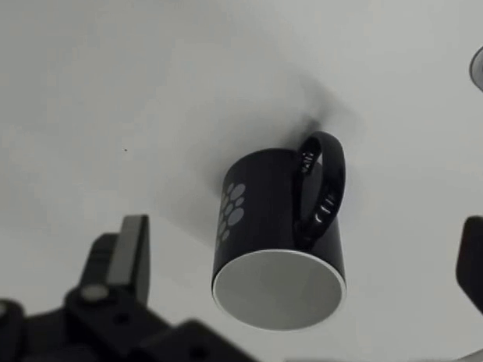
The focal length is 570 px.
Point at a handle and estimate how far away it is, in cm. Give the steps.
Location: (319, 220)
Endpoints: (319, 131), (319, 237)
Size in the image = 237 - 131 = 106 px
Physical size: about 6.8 cm
Distance from the camera = focal length * physical size / size in the image = 570 * 6.8 / 106 = 36.6 cm
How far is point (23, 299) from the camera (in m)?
0.564
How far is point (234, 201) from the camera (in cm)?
39.1
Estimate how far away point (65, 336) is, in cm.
11.1
